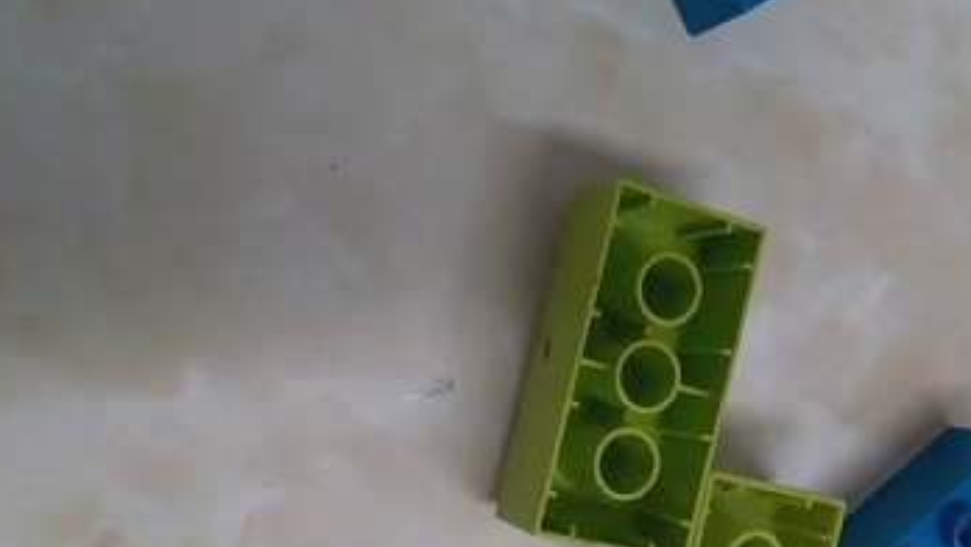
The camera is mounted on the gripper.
Please report the distance between the lens and the lime-green studded plastic brick at pixel (634,347). In centimetres, please. Tell me briefly. Answer: Somewhere near 19.5 cm.
Judging by the image, how wide do you think the lime-green studded plastic brick at pixel (634,347) is in centimetres? Tell me briefly. Answer: It's about 3.5 cm across.
Whats the length of the lime-green studded plastic brick at pixel (634,347)
In centimetres, please. Tell me briefly. Answer: around 6.3 cm
